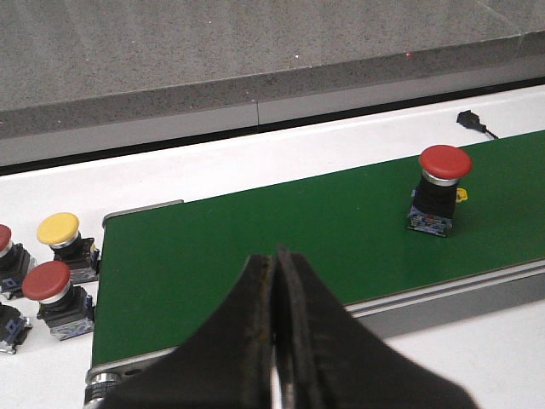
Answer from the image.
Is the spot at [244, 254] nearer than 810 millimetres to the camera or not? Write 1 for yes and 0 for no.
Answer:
1
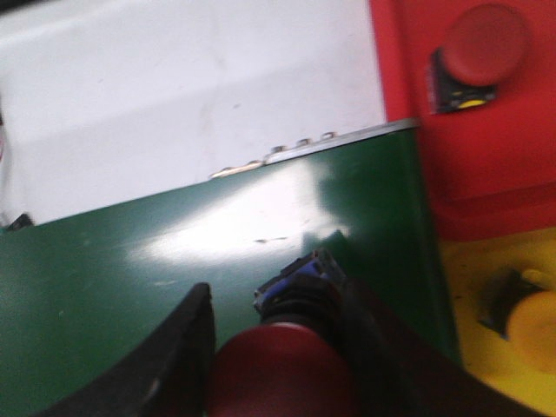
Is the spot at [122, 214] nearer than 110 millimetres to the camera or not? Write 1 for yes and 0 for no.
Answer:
0
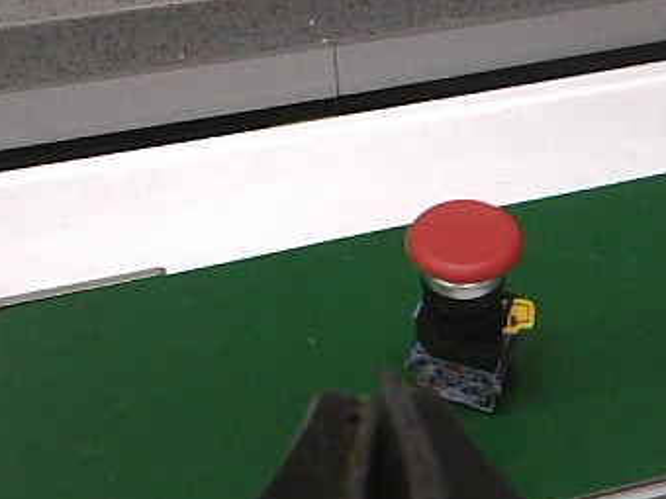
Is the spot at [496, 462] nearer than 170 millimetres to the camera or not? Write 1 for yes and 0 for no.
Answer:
0
